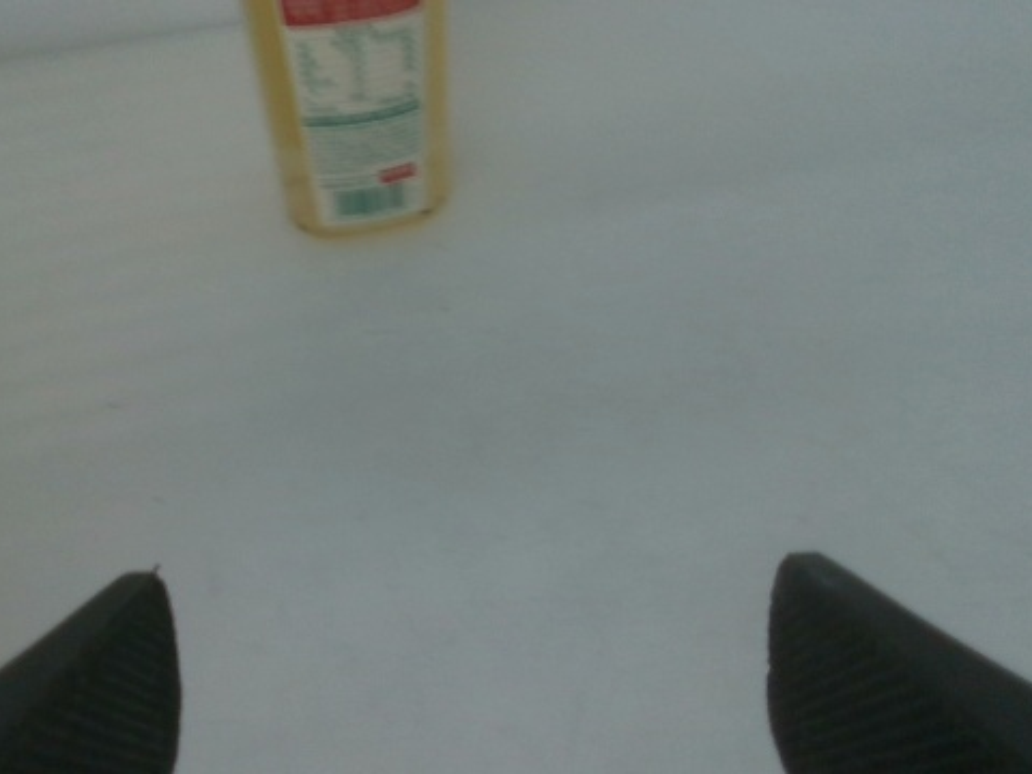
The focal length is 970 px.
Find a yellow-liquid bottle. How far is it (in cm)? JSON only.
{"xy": [349, 52], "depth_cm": 27.3}
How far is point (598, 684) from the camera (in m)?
0.257
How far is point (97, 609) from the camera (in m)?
0.103
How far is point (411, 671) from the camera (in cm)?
26.0
